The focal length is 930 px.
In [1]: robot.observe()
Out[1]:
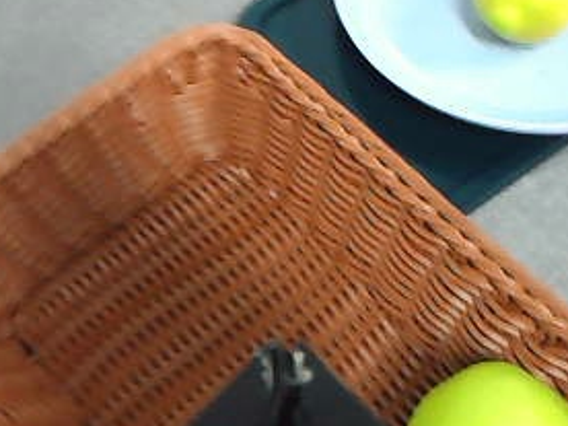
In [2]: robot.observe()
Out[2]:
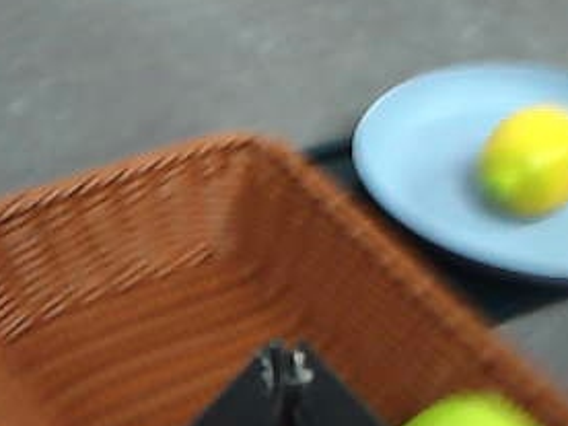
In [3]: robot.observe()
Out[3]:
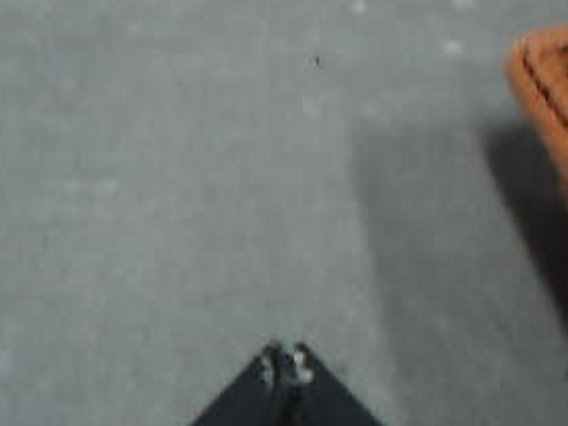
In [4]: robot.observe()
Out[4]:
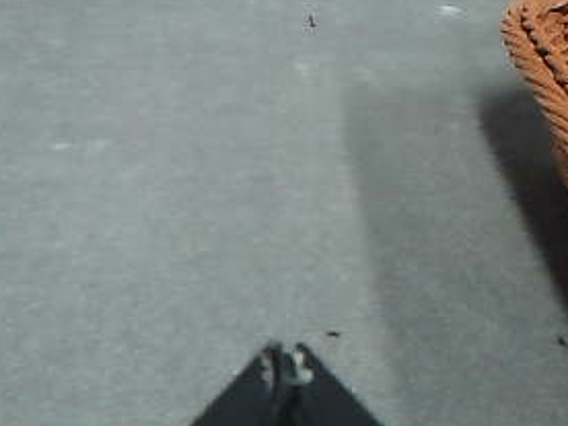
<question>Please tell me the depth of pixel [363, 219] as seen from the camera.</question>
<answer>356 mm.</answer>
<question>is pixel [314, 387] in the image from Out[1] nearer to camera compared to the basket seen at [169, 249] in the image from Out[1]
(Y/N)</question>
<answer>Y.</answer>
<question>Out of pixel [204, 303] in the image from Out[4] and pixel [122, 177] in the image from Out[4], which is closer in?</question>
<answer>Pixel [204, 303] in the image from Out[4].</answer>
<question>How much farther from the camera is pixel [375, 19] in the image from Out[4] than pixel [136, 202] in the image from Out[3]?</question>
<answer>107 mm.</answer>
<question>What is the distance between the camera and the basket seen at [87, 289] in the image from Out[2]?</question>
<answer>458 mm.</answer>
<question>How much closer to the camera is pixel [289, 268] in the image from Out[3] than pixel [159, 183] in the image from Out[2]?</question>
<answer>110 mm.</answer>
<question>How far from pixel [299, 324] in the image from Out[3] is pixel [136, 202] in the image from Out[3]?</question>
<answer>105 mm.</answer>
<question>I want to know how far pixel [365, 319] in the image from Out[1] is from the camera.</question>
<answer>399 mm.</answer>
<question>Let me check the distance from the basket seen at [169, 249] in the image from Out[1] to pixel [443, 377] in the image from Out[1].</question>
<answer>135 mm.</answer>
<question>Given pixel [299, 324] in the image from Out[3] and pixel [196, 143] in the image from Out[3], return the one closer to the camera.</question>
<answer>Pixel [299, 324] in the image from Out[3].</answer>
